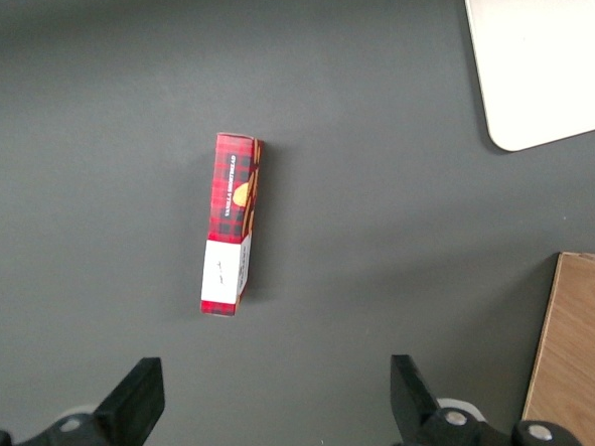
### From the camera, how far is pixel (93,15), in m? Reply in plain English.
Looking through the camera, pixel (93,15) is about 0.503m away.

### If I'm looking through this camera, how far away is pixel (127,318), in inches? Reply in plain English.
Pixel (127,318) lies at roughly 22.5in from the camera.

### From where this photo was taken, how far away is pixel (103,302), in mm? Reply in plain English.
Along the camera's viewing axis, pixel (103,302) is 567mm out.

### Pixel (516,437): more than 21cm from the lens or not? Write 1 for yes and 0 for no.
0

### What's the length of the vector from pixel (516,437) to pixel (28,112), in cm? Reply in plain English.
The distance from pixel (516,437) to pixel (28,112) is 62.6cm.

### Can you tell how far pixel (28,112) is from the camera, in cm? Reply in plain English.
The camera sees pixel (28,112) at a depth of 52.3cm.

